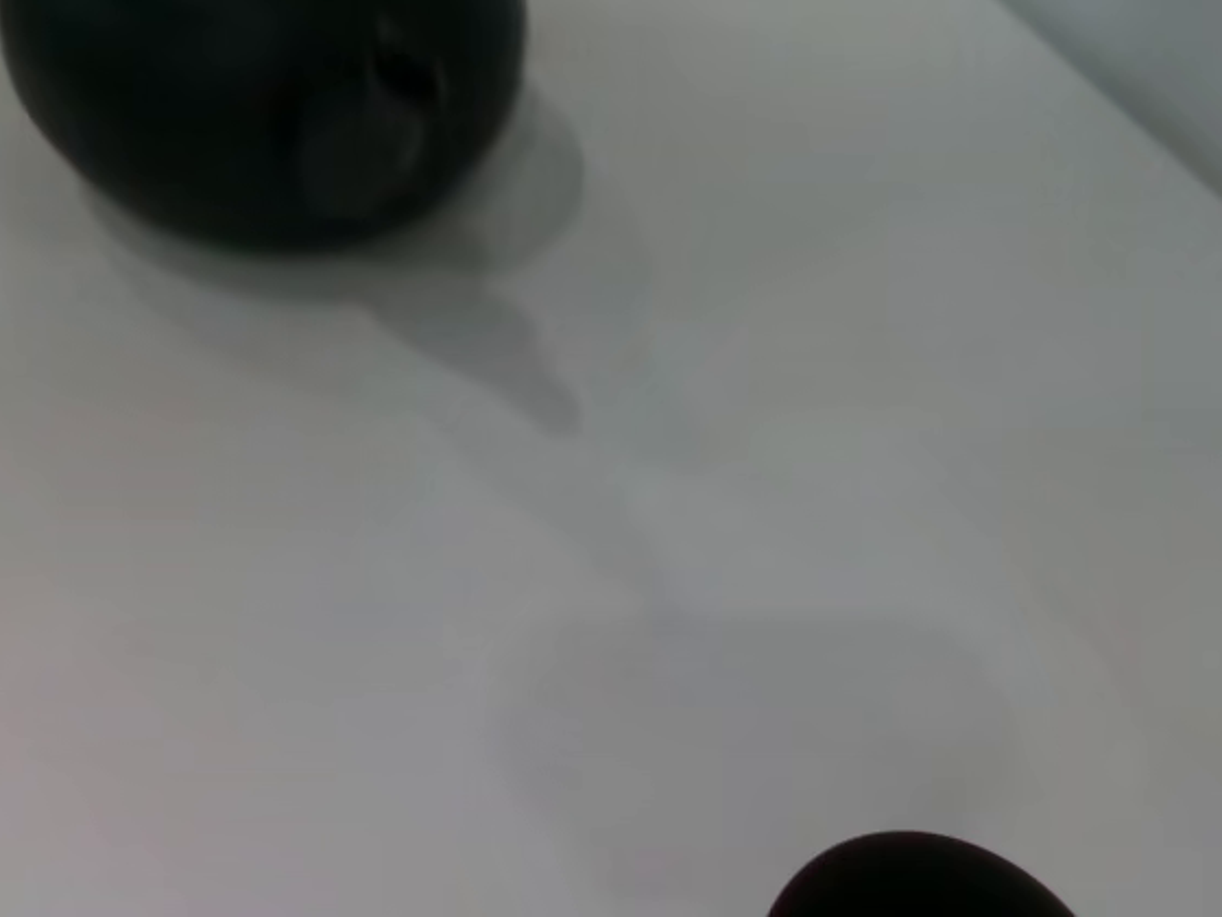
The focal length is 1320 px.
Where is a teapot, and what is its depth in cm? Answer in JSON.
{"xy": [256, 44], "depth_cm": 27.4}
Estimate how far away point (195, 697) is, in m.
0.247
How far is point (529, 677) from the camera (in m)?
0.257
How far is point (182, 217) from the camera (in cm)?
30.9
